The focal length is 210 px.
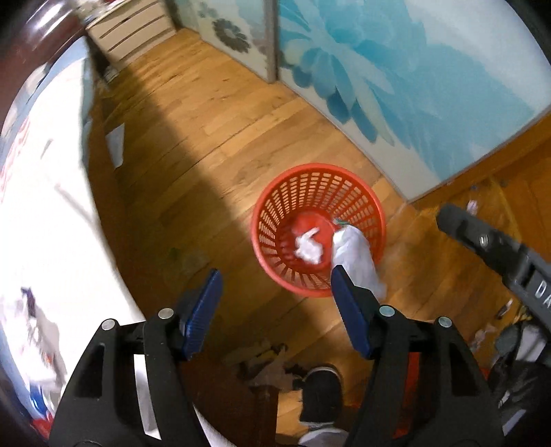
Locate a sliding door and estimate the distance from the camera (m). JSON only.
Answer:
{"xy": [396, 86], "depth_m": 0.343}

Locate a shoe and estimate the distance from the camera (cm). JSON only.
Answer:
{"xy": [322, 388], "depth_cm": 41.3}

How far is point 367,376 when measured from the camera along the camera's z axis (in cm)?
47.9

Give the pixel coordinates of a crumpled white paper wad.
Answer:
(310, 247)

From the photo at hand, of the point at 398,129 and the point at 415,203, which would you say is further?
the point at 415,203

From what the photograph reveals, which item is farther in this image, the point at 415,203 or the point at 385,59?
the point at 415,203

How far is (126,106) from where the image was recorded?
714mm

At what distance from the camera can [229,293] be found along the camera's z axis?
1.791 feet

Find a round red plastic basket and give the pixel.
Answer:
(318, 228)

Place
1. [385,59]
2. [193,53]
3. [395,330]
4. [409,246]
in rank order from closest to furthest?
[395,330] → [385,59] → [409,246] → [193,53]

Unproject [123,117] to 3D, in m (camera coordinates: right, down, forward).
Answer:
(-0.697, -0.488, 0.699)

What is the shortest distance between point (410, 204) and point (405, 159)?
168 millimetres

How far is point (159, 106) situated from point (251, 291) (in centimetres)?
81.6

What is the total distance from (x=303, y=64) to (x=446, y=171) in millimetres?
523

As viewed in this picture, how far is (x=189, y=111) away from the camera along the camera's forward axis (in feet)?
2.233

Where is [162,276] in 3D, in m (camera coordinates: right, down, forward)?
(-0.336, 0.163, 0.557)

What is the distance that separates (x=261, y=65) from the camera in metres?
0.651

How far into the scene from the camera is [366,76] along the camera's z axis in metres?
0.392

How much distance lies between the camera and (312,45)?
0.435 meters

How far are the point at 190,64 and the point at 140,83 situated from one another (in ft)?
0.956

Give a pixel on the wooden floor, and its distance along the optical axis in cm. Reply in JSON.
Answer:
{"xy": [213, 143], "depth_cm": 64.4}

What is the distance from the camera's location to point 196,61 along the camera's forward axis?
0.749m
